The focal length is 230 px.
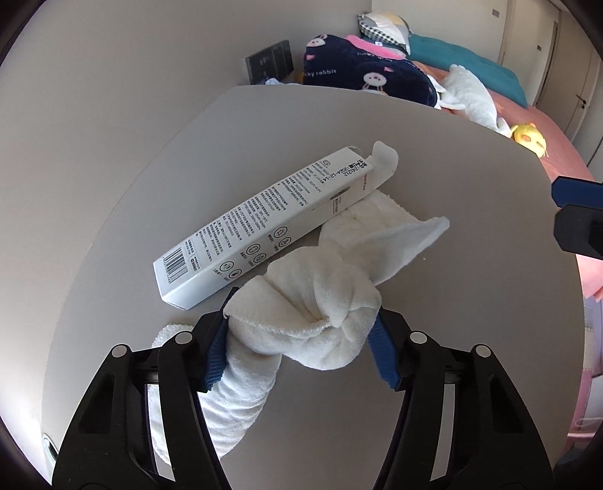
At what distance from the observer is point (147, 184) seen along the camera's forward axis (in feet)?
0.652

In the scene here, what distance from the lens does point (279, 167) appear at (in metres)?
0.191

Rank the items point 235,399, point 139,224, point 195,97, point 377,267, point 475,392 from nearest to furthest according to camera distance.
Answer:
1. point 475,392
2. point 235,399
3. point 377,267
4. point 139,224
5. point 195,97

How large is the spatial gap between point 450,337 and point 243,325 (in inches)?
4.59

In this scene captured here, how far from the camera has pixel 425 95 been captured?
361mm

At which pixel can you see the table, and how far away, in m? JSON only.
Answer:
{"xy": [339, 421], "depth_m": 0.093}

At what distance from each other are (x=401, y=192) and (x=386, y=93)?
12.60 inches

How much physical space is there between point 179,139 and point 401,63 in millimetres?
472

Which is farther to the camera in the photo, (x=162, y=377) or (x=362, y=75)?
(x=362, y=75)

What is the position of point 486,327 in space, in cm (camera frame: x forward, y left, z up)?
(10.8, -11.9, -5.7)

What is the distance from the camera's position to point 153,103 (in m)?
0.190

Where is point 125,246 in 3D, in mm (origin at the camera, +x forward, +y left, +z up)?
(161, 155, -6)

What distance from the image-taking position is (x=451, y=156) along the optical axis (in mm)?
190

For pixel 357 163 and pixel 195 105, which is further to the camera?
pixel 195 105

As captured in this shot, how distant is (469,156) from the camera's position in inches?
7.53

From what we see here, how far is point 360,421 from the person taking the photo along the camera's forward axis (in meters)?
0.091

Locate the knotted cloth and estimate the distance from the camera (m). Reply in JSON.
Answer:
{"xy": [320, 302], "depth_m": 0.090}

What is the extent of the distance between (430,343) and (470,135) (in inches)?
10.85

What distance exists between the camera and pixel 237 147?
0.212m
